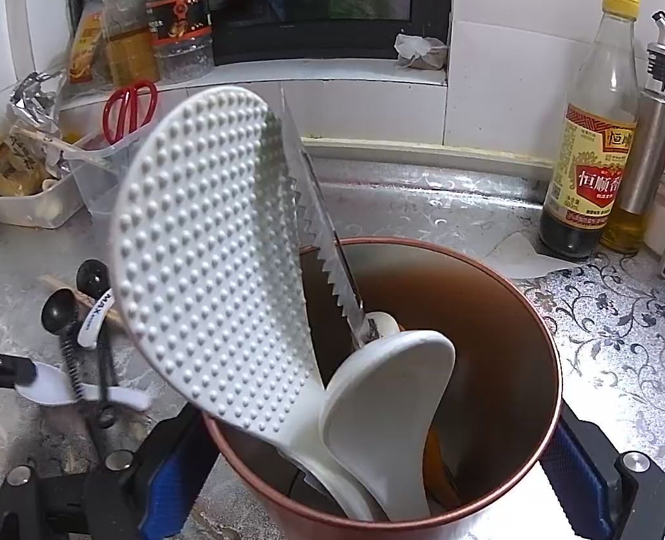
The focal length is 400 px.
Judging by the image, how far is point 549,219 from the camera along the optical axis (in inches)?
12.77

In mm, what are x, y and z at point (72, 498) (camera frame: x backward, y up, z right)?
(-64, -50, -59)

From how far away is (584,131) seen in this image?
0.845ft

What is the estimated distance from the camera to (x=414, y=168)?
414 millimetres

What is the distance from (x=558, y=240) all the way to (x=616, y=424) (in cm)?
18.1

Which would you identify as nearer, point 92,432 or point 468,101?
point 92,432

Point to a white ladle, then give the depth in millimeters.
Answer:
[399,394], 93 millimeters

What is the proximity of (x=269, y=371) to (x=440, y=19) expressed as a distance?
0.459m

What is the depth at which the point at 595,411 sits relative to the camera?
20.7 centimetres

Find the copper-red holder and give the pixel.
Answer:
(496, 446)

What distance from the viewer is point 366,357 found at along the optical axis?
0.086m

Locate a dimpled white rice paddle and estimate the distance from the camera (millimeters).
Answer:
(212, 265), 73 millimeters

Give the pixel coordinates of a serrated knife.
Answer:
[322, 233]

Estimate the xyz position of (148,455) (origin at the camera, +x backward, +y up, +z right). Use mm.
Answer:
(-77, -42, -43)

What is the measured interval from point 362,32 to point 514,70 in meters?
0.206

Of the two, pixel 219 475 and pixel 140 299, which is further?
pixel 219 475

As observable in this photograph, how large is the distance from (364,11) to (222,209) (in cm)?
49.3

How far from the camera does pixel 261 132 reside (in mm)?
83

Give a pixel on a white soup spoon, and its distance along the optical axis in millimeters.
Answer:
[51, 384], 239 millimeters

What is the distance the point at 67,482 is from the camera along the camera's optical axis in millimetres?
68

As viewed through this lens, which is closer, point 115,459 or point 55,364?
point 115,459

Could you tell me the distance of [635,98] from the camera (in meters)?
0.229
